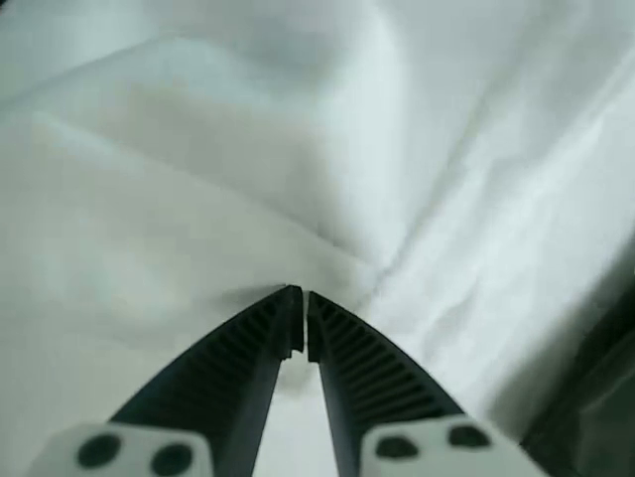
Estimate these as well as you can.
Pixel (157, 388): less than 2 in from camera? No.
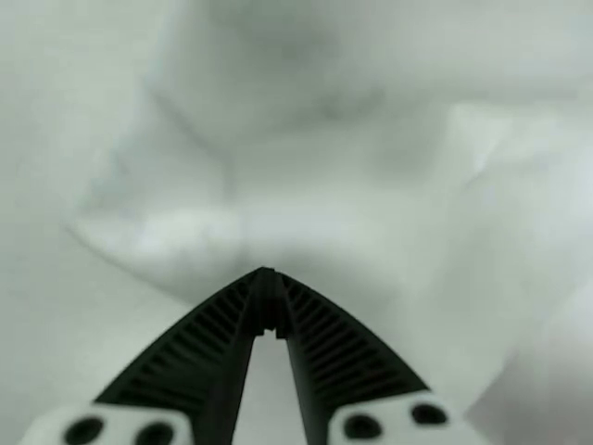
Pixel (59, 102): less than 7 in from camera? Yes.
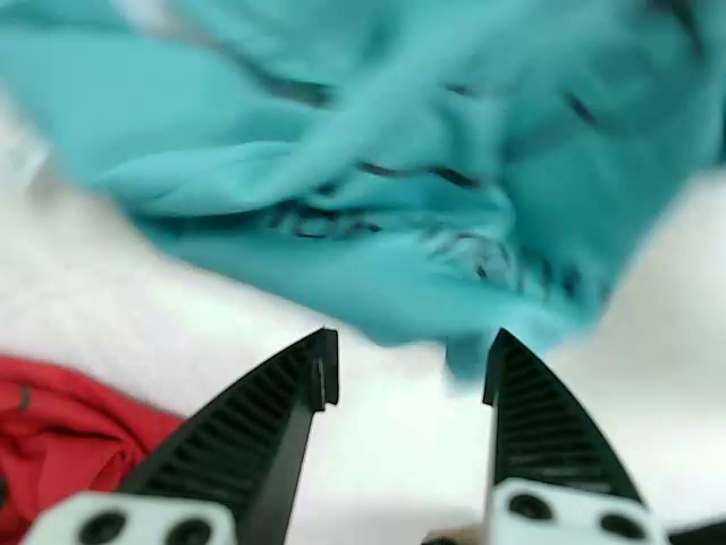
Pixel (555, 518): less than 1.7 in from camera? No.
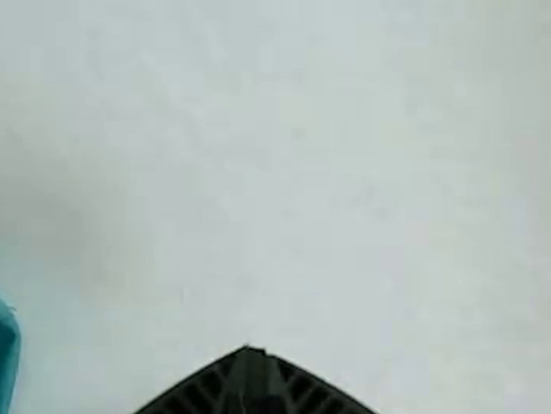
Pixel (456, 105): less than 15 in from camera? Yes.
